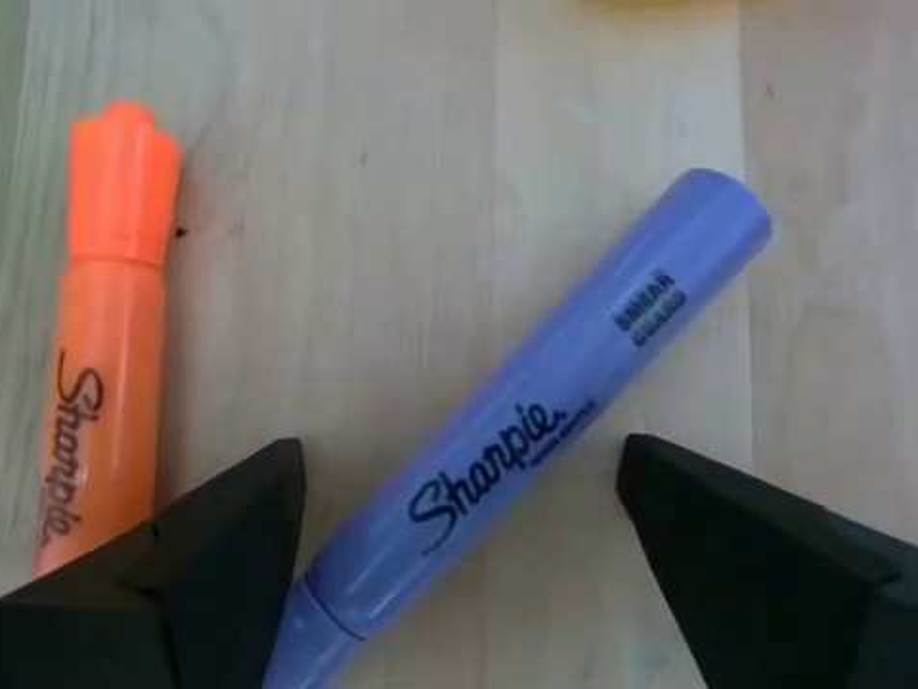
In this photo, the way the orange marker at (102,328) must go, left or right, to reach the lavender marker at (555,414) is right.
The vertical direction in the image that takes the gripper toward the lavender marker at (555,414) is up.
